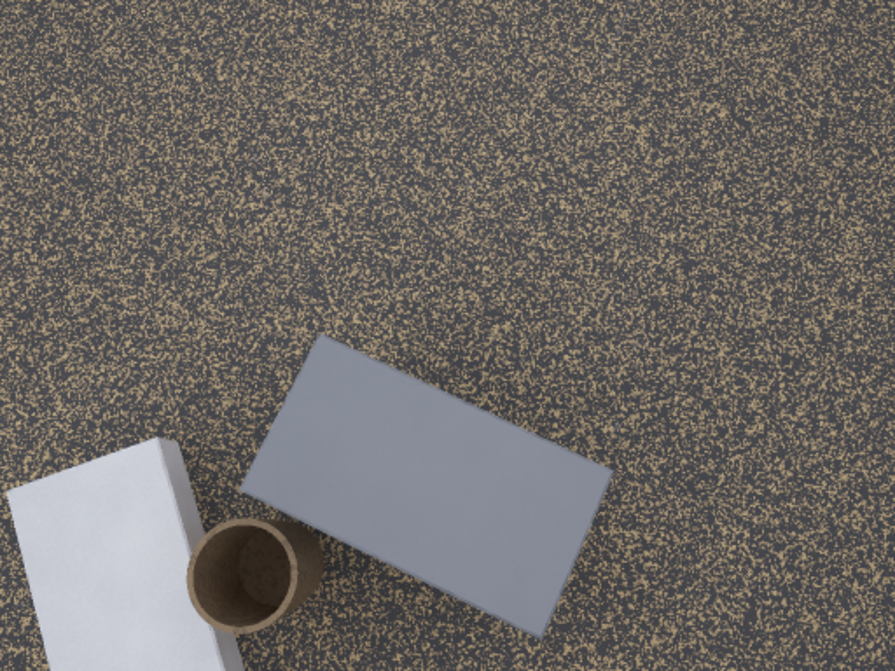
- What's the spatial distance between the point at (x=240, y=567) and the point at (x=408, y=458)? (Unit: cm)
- 10.0 centimetres
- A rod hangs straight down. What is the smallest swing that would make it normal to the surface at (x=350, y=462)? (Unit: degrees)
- 0 degrees
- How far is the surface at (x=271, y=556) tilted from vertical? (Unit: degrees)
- 90 degrees
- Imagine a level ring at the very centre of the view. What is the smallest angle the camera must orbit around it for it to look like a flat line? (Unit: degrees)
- 78 degrees
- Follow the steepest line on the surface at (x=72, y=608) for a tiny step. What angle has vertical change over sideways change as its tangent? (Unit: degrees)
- 0 degrees
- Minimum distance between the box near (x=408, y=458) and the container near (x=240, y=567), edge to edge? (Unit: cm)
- 0.7 centimetres
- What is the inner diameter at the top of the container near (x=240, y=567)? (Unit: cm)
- 2.8 centimetres
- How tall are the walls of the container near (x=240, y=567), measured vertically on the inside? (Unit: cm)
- 4.8 centimetres
